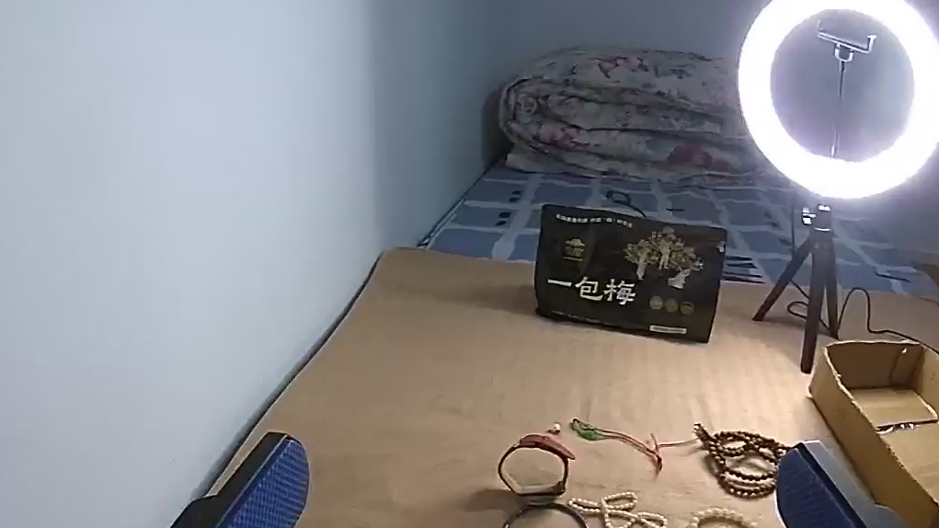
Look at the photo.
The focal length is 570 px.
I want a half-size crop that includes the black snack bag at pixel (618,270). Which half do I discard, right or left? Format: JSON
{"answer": "left"}
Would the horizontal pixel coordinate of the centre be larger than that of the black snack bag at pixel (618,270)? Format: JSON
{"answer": "no"}
